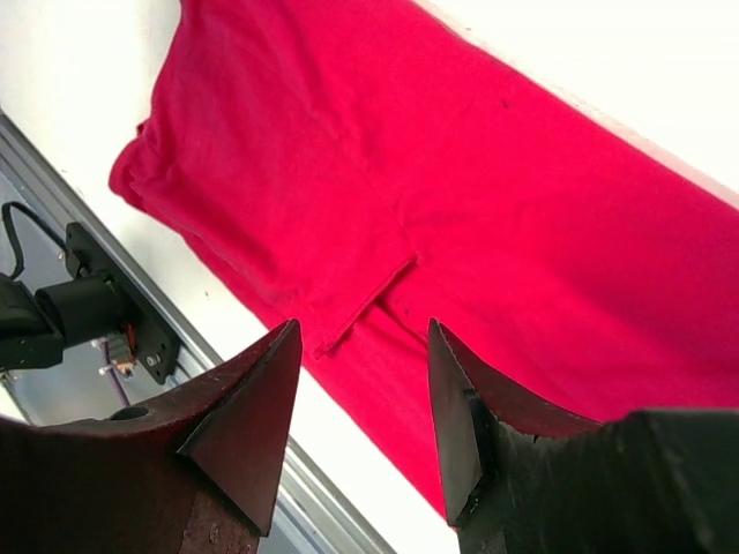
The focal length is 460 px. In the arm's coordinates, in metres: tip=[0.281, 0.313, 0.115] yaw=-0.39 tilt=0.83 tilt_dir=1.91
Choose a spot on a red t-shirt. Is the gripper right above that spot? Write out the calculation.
Red t-shirt: at (462, 196)
Going straight down, the gripper lands at: (486, 265)
Error right in the image ≈ -0.015 m
Error up in the image ≈ 0.033 m
Image right, in the arm's axes = (cos(yaw), sin(yaw)) = (cos(-0.39), sin(-0.39)) = (0.925, -0.380)
Image up, in the arm's axes = (-sin(yaw), cos(yaw)) = (0.380, 0.925)
Move = error right × image right + error up × image up = -0.015 × (0.925, -0.380) + 0.033 × (0.380, 0.925) = (-0.001, 0.036) m
New position = tip + move = (0.281, 0.313) + (-0.001, 0.036) = (0.280, 0.349) m
Distance to move = √((-0.001)² + 0.036²) = 0.036 m
Lined up (within 0.02 m)? 0.036 ≥ 0.02, so no
